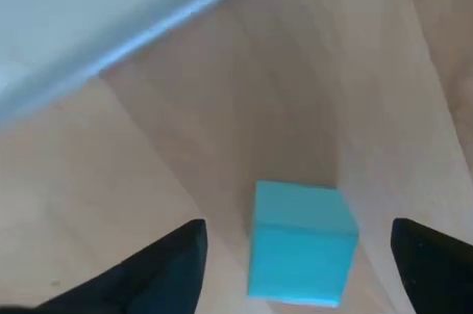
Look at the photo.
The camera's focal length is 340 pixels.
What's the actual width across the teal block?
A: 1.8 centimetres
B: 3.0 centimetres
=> B
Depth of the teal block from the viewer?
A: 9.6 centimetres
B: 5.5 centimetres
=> A
